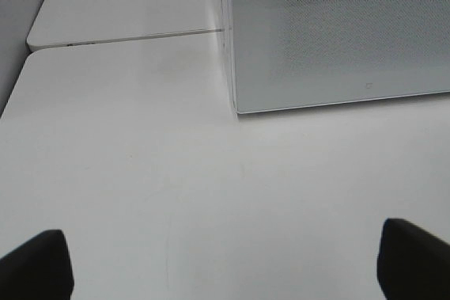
Depth-wise, along the approach, the microwave at <298, 53> lies in front of the fingers by 38.0cm.
Lining the jaws up with the microwave at <298, 53> requires a translation of 9.2cm to the right and 4.0cm up.
